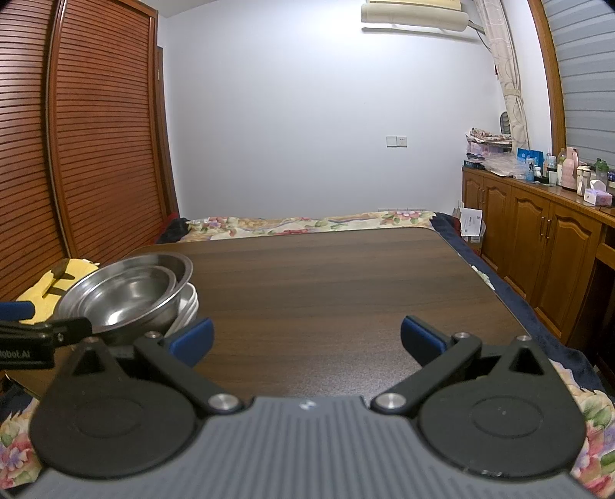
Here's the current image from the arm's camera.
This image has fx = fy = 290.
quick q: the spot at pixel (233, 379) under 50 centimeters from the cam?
Yes.
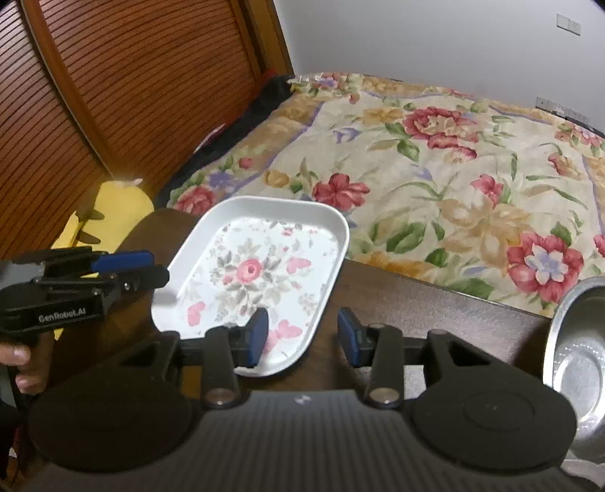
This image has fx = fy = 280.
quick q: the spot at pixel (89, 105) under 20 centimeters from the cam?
No.
